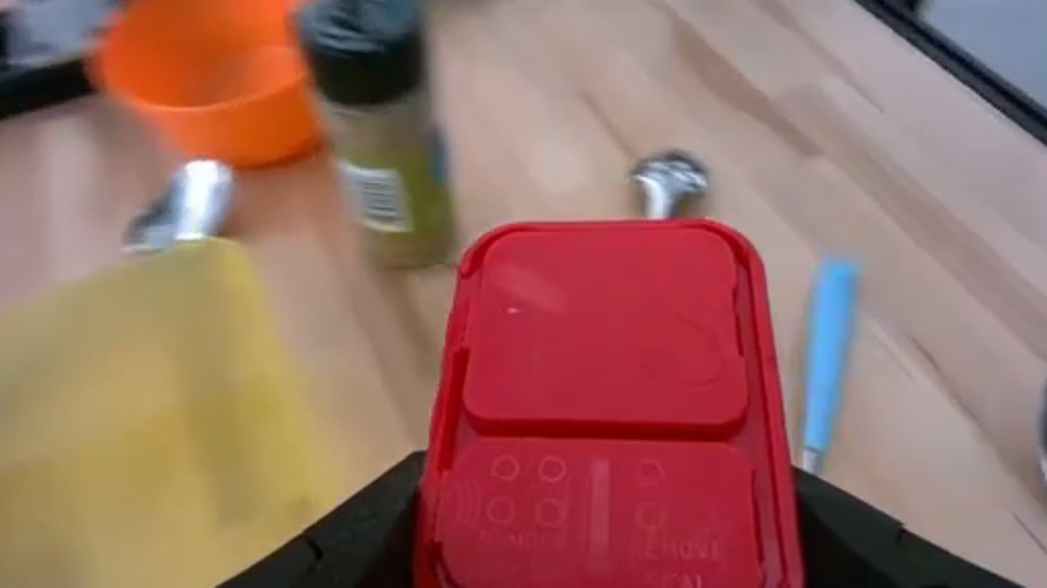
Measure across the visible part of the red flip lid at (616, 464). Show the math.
Actual span ≈ 4.6 cm
Edge pixels: (427, 464), (789, 464)
Span in pixels = 789 - 427 = 362 px
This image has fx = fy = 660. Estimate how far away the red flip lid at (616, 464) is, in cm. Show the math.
Depth = focal length * actual span / span in pixels = 660 * 4.6 / 362 = 8.4 cm
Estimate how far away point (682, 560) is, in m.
0.075
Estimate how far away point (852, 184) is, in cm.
31.2
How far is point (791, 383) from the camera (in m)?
0.253
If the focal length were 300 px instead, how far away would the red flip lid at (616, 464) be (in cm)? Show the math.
Depth = focal length * actual span / span in pixels = 300 * 4.6 / 362 = 3.8 cm
